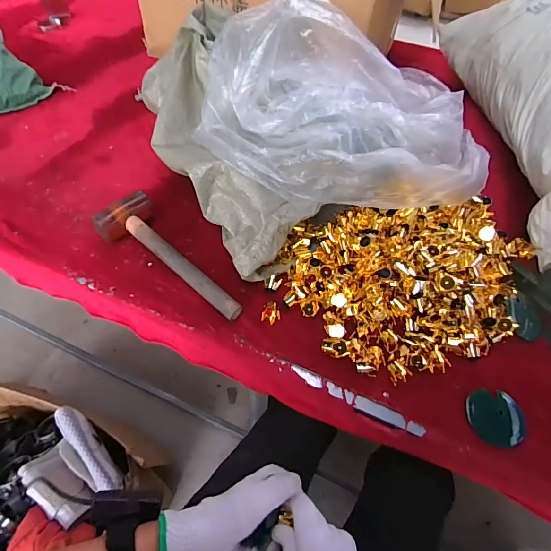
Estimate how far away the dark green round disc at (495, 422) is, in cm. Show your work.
Edges: (466, 419), (524, 419)
Actual span parallel to the image plane ≈ 8.0 cm
Span in the image = 524 - 466 = 58 px
Focal length ≈ 360 px
Depth = focal length × actual span / span in the image = 360 × 8.0 / 58 = 49.7 cm
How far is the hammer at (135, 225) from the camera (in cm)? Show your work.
Edges: (125, 196), (231, 321)
Actual span parallel to the image plane ≈ 27.4 cm
Span in the image = √((231 - 125)² + (321 - 196)²) = 164 px
Depth = focal length × actual span / span in the image = 360 × 27.4 / 164 = 60.1 cm
